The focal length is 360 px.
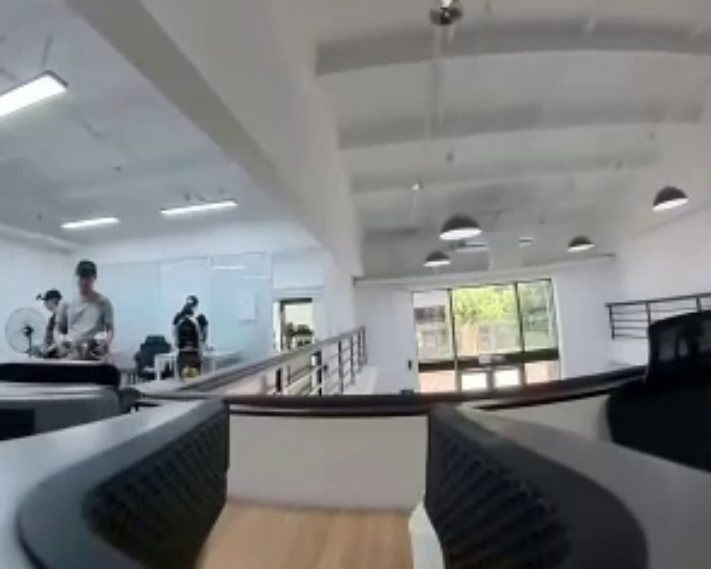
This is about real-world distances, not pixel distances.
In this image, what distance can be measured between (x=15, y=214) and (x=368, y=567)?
22.989 feet

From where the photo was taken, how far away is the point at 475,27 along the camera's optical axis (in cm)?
290.6

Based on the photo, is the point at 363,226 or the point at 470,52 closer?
the point at 470,52

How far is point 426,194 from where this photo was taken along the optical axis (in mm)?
6429

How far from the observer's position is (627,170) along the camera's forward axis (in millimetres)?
5406

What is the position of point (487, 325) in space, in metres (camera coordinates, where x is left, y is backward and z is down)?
(-2.405, -6.616, 0.775)

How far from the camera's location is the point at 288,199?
275.1 cm

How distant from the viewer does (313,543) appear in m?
0.732

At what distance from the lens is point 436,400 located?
3.172 ft

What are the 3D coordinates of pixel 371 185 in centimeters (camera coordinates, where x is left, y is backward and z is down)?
(-27.3, -590.9, -163.3)

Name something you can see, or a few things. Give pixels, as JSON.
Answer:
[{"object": "bottle", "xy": [424, 567]}]

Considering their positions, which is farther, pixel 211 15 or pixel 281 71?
pixel 281 71

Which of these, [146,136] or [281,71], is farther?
[146,136]

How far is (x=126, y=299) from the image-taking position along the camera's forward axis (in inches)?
220.72

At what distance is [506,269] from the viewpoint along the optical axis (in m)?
6.629

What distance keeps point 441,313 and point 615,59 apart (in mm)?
4806

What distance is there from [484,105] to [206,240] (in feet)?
15.341

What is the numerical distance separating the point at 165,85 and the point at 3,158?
515.3cm
